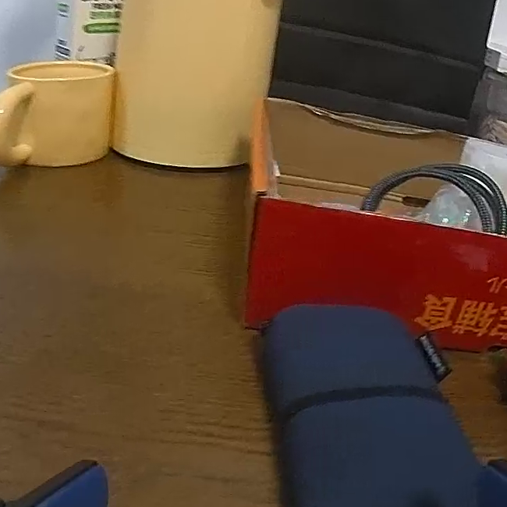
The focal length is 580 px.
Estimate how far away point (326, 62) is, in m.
0.56
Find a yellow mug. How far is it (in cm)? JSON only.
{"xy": [52, 118], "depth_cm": 42.0}
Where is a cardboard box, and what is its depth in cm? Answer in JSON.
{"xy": [473, 288], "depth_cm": 27.8}
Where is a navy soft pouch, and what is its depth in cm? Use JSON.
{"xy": [381, 467], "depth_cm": 18.8}
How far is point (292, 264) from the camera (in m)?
0.27
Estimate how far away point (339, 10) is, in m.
0.54
